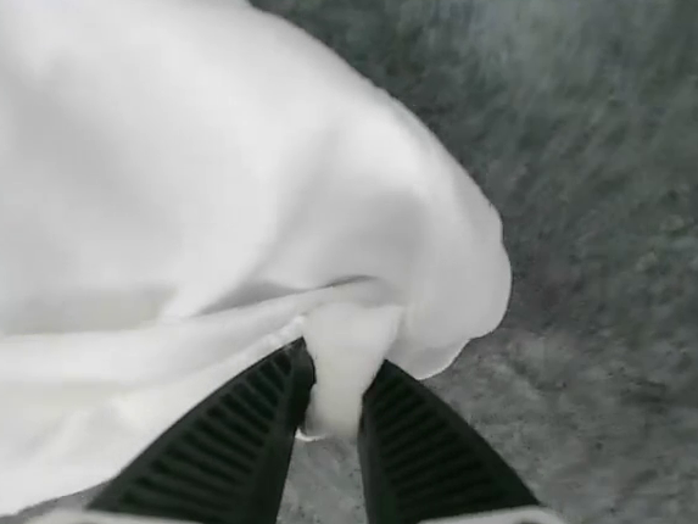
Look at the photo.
Give me the range from the camera to the surface at (585, 177). No need to be exact.
Answer: 112 mm
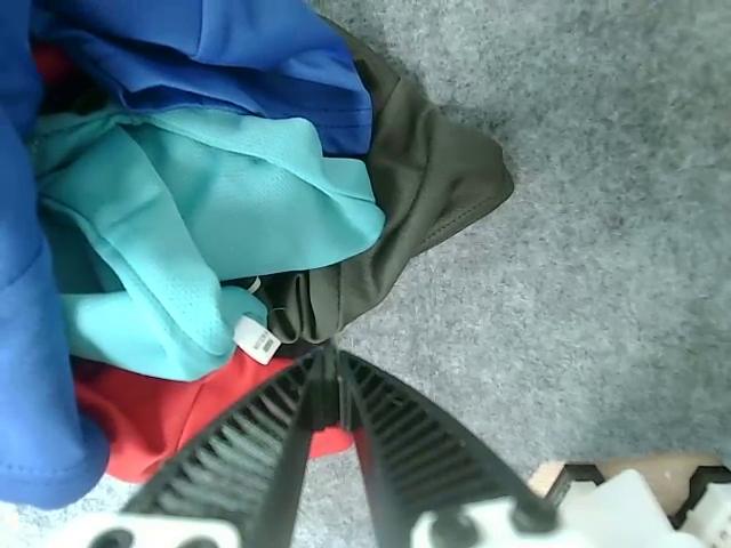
Give me the range from the camera to the surface at (436, 277). No need to be exact.
Answer: 235 mm
